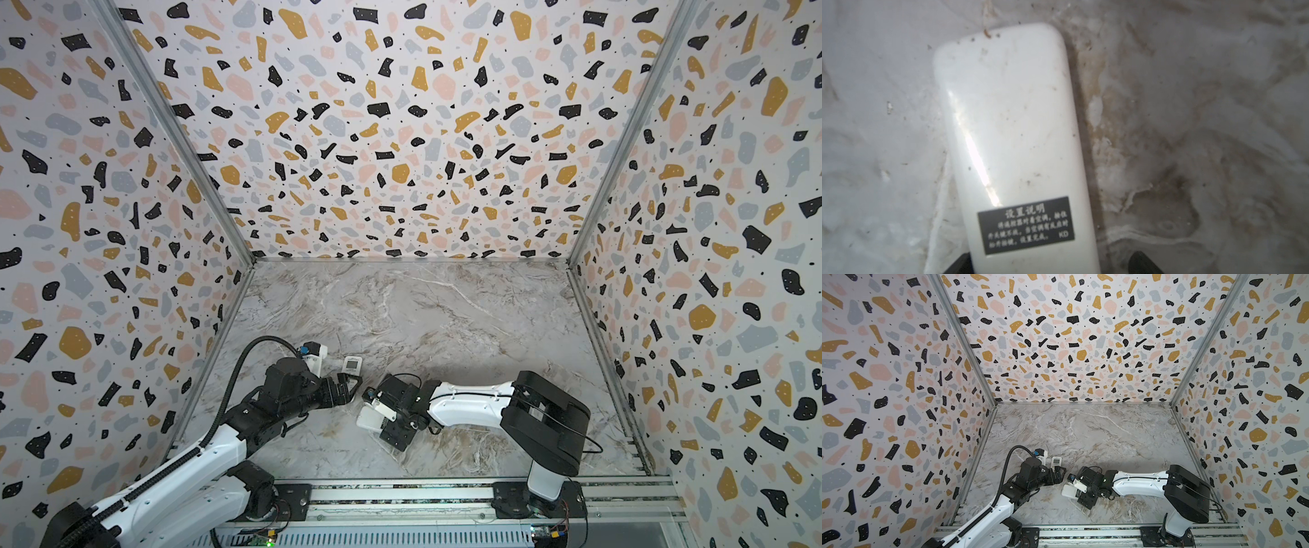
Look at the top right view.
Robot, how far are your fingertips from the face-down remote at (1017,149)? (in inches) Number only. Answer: 2.2
